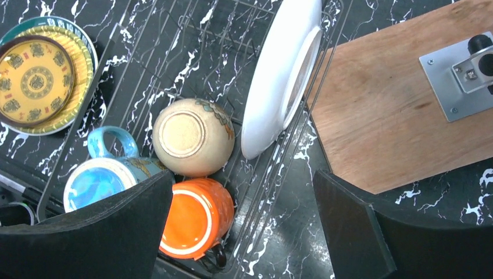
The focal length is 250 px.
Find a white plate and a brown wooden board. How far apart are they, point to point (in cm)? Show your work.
White plate: at (279, 75), depth ≈ 20.7 cm
Brown wooden board: at (395, 110), depth ≈ 35.4 cm
Offset across the image ≈ 18.4 cm
Depth offset = 35.4 - 20.7 = 14.7 cm
Distance = √(offset across the image² + depth offset²) = √(18.4² + 14.7²) = 23.6 cm
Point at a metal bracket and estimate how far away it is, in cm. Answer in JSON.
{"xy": [459, 70], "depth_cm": 34.0}
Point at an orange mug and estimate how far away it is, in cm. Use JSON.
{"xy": [195, 218], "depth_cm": 27.5}
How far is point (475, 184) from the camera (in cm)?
34.7
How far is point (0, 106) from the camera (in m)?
0.40
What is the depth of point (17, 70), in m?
0.41
